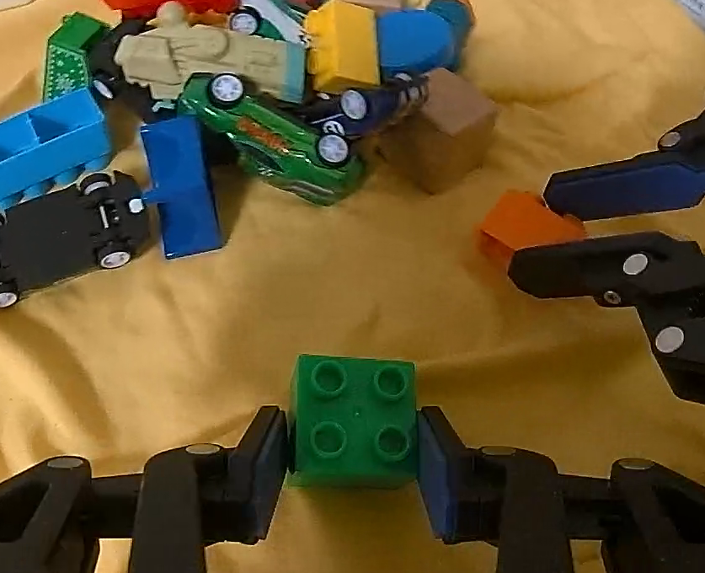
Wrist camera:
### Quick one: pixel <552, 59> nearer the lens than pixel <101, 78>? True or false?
False.

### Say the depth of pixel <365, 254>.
About 8.0 inches.

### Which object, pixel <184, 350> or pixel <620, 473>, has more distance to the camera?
Pixel <184, 350>.

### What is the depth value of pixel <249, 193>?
About 8.4 inches.

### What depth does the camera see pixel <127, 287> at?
About 7.4 inches.

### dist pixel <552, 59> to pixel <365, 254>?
About 5.7 inches.

